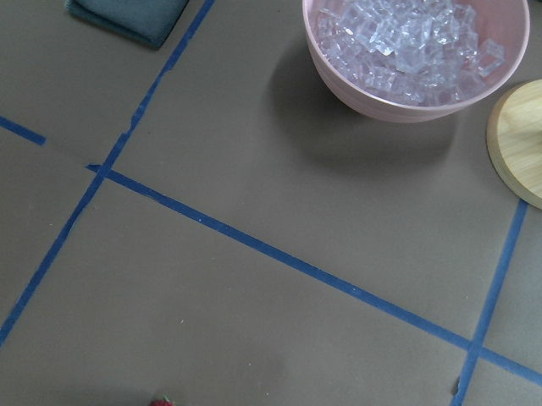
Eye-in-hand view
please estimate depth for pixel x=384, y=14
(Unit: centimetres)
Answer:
around 38.3 cm
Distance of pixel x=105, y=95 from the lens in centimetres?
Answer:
around 41.9 cm
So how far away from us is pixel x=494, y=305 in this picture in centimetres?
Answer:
around 37.4 cm
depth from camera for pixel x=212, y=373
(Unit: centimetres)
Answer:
around 35.5 cm
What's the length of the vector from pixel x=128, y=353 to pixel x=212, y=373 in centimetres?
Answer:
around 8.0 cm
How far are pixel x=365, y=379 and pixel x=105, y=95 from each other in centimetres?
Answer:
around 38.7 cm
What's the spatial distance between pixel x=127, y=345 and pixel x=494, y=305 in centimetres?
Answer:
around 34.8 cm
